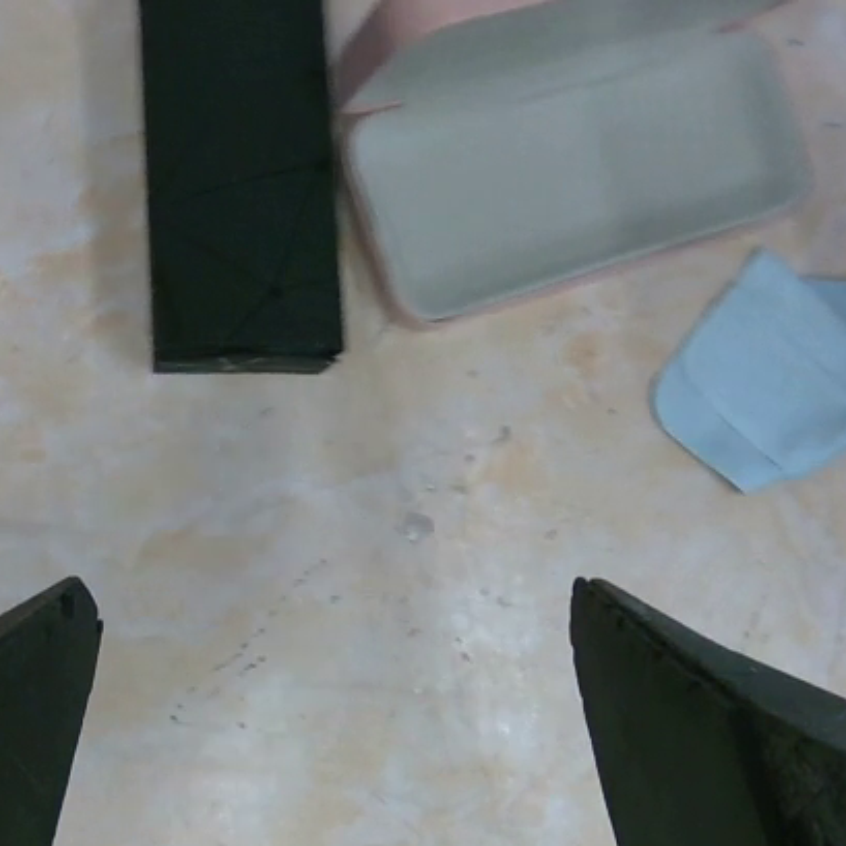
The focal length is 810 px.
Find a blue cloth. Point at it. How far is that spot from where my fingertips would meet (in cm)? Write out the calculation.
Where the fingertips would meet: pixel (334, 602), depth ≈ 14.9 cm
Blue cloth: pixel (799, 371), depth ≈ 29.1 cm
Forward = object depth − fingertip depth = 29.1 − 14.9 = 14.2 cm
Right of the fingertips ≈ 17.0 cm
Down from the fingertips ≈ -6.5 cm
Distance = √(forward² + right² + down²) = √(14.2² + 17.0² + (-6.5)²) = 23.1 cm
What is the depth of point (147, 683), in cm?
24.6
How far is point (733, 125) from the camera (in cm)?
29.2
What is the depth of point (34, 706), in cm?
11.8
